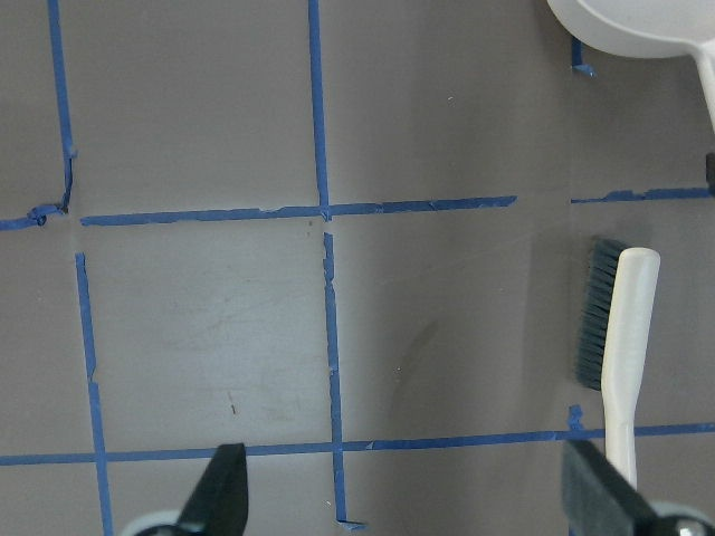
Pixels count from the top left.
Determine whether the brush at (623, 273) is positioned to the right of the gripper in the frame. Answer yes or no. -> yes
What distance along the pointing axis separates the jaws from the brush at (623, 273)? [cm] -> 29.8 cm ahead.
